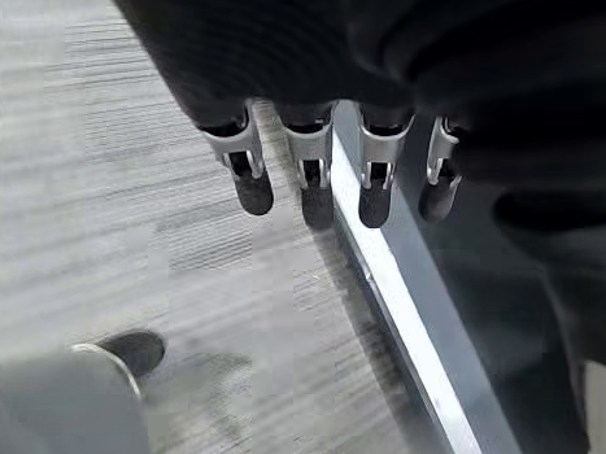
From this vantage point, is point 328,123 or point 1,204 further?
point 1,204

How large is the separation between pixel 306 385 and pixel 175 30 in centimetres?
51.4

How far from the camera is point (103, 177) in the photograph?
535 mm

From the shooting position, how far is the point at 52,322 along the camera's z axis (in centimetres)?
47.1

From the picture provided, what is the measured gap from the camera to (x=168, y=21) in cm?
7.5

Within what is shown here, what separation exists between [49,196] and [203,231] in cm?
17.0

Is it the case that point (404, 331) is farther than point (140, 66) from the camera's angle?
No

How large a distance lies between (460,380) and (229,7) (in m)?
0.495

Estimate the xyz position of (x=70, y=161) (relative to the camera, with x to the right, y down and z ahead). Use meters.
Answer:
(-0.274, -0.075, 0.529)

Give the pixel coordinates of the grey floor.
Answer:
(75, 197)

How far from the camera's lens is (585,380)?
2.69 inches

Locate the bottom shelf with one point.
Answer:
[437, 379]

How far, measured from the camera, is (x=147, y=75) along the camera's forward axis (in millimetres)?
596

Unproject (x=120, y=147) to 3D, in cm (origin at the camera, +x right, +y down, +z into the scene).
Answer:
(-22.7, -9.7, 55.3)

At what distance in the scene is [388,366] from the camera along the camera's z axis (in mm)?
570

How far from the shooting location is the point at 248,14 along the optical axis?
0.070 m

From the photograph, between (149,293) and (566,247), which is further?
(149,293)

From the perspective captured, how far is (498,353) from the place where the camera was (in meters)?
0.493

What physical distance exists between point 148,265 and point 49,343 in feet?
0.427
